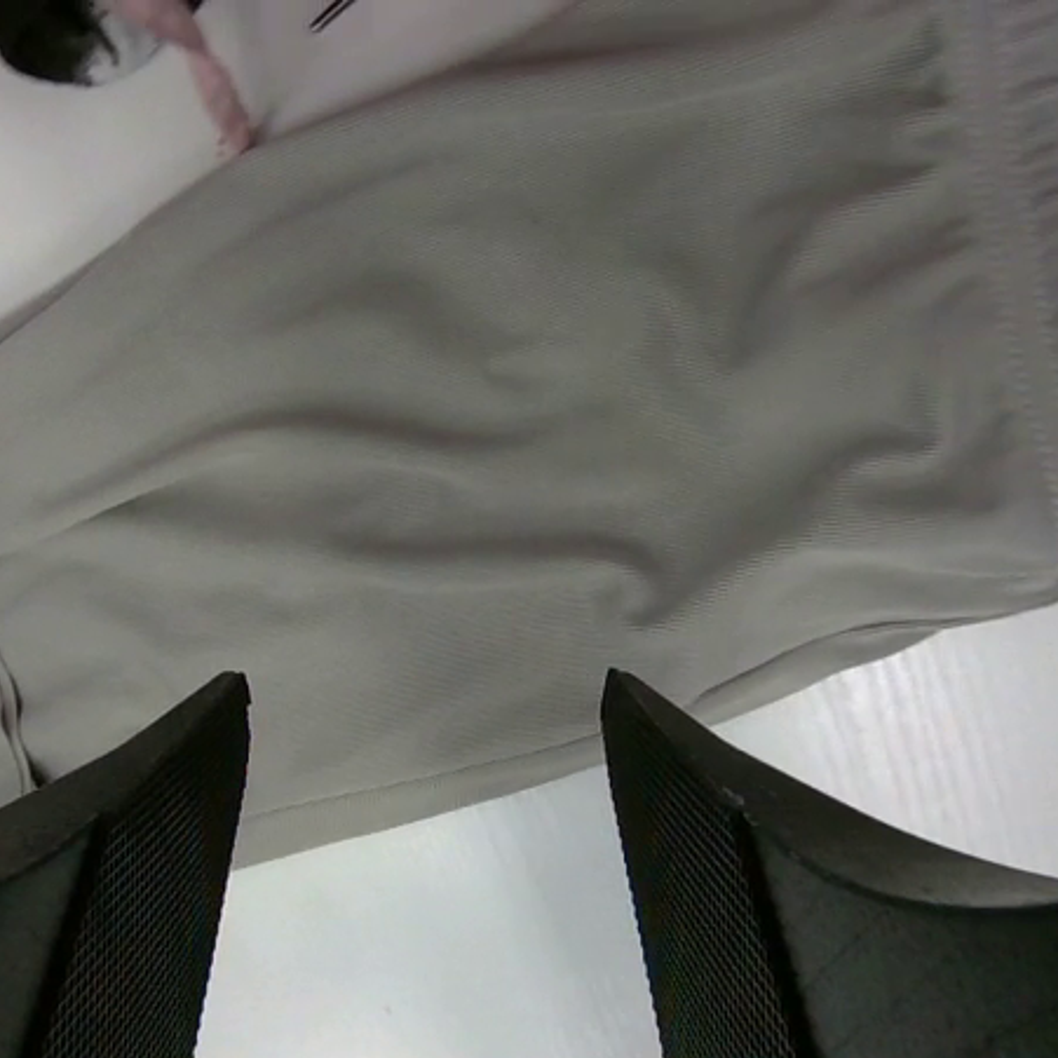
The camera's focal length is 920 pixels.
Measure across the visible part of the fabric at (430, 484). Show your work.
Actual size ~ 19.9 cm
Endpoints: (319, 128), (525, 784)
Size in the image = sqrt((525 - 319)**2 + (784 - 128)**2) = 688 px
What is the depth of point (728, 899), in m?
0.089
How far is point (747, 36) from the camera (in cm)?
21.5
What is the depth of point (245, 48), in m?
0.247
